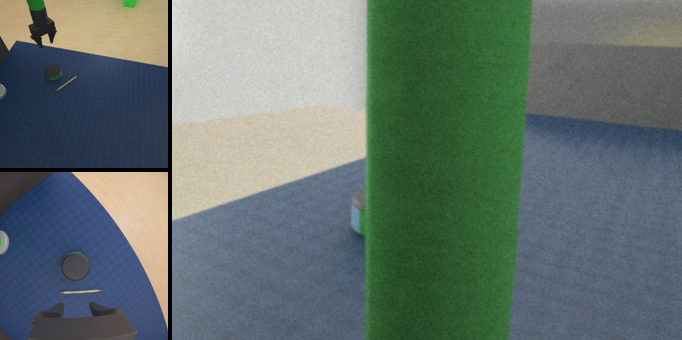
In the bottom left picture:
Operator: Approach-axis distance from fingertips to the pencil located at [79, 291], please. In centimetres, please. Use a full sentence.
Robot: Only counting the approach direction, the pencil located at [79, 291] is forward of the fingertip plane by 21.3 centimeters.
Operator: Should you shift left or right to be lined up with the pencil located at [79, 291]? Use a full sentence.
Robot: The pencil located at [79, 291] is positioned to the gripper's right.
